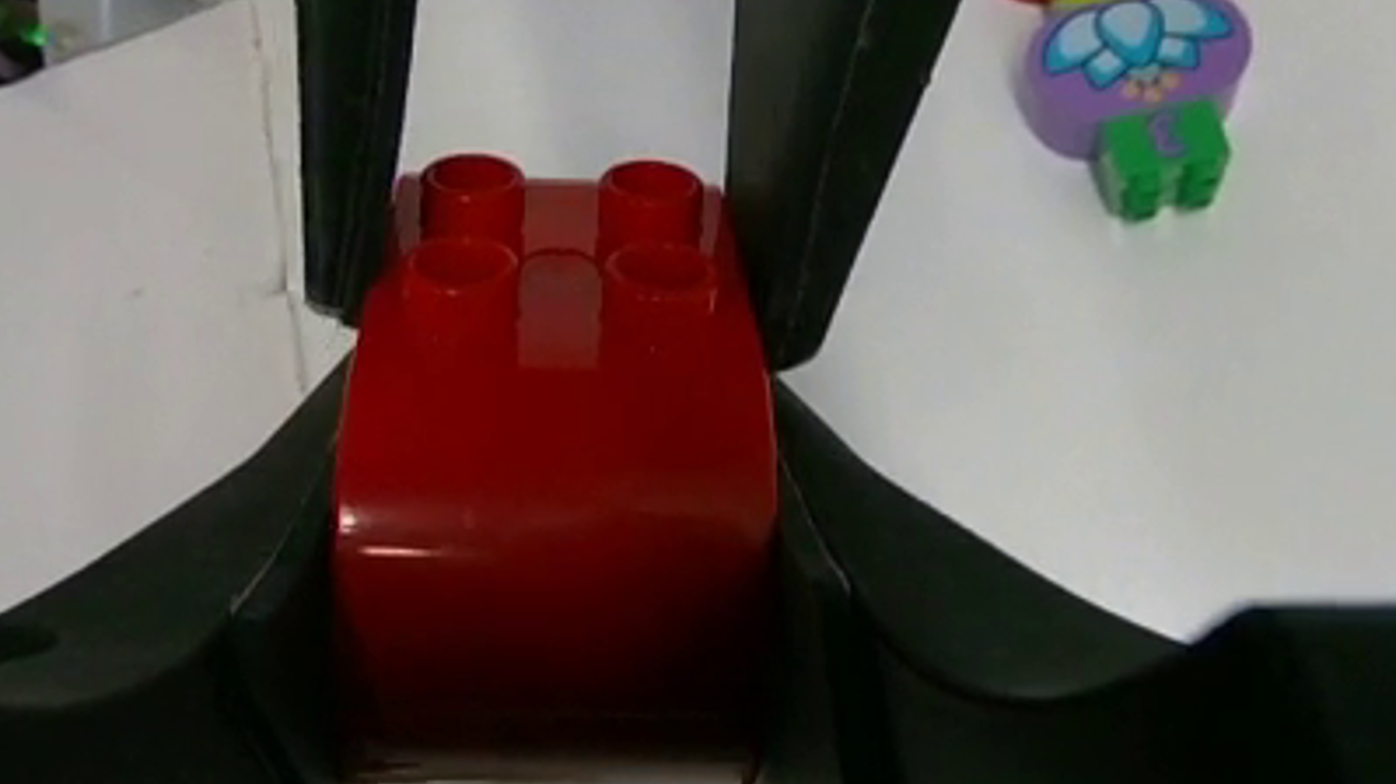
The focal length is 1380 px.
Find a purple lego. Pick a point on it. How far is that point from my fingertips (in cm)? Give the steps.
Where the fingertips would meet: at (552, 396), depth ≈ 14.9 cm
Purple lego: at (1138, 54), depth ≈ 40.4 cm
Ahead = object depth - fingertip depth = 40.4 - 14.9 = 25.5 cm
Right of the fingertips ≈ 16.8 cm
Down from the fingertips ≈ -6.3 cm
Distance = sqrt(ahead^2 + right^2 + down^2) = sqrt(25.5^2 + 16.8^2 + (-6.3)^2) = 31.2 cm
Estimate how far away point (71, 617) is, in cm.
8.1
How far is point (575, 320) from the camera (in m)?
0.111
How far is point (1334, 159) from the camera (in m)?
0.408
